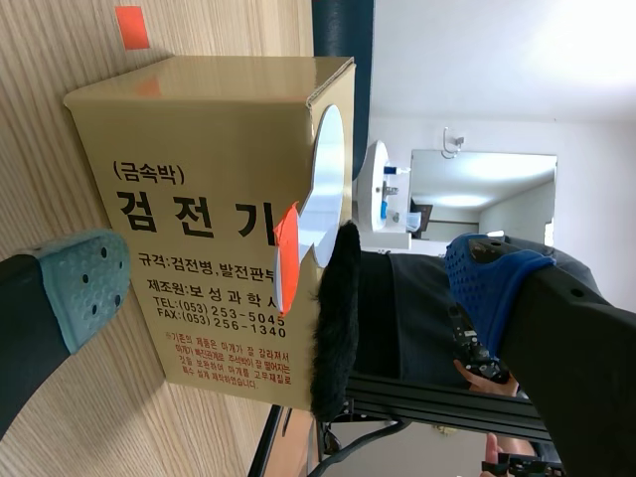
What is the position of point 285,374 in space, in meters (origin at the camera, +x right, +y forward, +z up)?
(-0.020, 0.199, -0.071)

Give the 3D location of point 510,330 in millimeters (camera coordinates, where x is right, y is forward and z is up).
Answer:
(43, 88, -22)

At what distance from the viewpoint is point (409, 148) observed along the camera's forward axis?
2.650 meters

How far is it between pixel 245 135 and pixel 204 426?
0.253 metres

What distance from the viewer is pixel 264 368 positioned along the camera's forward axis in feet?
0.661

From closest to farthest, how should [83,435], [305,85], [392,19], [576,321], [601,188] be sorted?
[576,321] < [305,85] < [83,435] < [392,19] < [601,188]

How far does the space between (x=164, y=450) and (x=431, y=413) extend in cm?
72.3

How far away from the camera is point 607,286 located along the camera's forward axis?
2.359 metres

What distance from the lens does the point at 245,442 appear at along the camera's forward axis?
0.393 metres

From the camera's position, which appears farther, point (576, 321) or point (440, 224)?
point (440, 224)

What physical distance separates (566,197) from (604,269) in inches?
19.63

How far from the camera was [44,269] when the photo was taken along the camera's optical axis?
0.080 meters

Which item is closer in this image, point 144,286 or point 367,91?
point 144,286

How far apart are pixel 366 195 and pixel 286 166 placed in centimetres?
226.8

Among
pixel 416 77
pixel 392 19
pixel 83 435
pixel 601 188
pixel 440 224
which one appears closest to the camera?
pixel 83 435

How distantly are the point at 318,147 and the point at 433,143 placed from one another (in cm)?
265.5

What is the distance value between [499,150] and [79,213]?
2719 mm

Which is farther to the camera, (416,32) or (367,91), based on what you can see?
(416,32)

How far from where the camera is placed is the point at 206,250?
168 mm

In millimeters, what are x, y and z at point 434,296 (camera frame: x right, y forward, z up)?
(327, 1144, -177)

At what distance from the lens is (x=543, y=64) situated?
5.980ft

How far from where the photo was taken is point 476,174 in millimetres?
2789

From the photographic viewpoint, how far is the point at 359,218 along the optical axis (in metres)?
2.461
